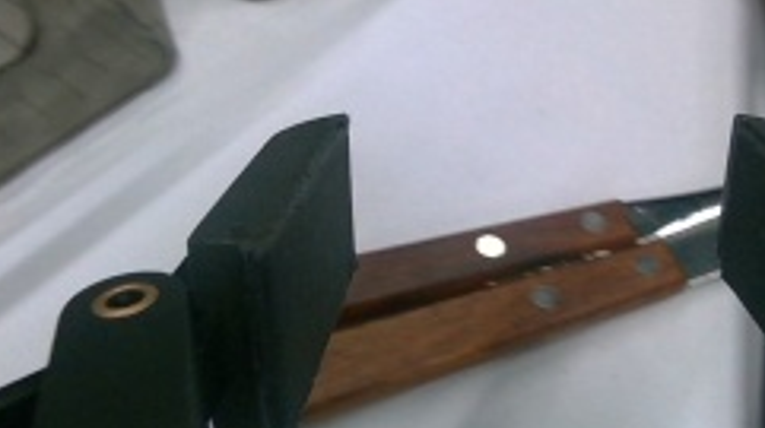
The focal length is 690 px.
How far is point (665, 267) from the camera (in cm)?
16.5
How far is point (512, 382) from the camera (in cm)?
15.4
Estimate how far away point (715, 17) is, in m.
0.243
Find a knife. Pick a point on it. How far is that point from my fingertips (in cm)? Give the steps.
Where the fingertips would meet: at (535, 165), depth ≈ 11.4 cm
Knife: at (458, 296), depth ≈ 15.8 cm
Ahead = object depth - fingertip depth = 15.8 - 11.4 = 4.4 cm
Right of the fingertips ≈ -1.4 cm
Down from the fingertips ≈ 3.3 cm
Total distance = sqrt(ahead^2 + right^2 + down^2) = sqrt(4.4^2 + (-1.4)^2 + 3.3^2) = 5.7 cm
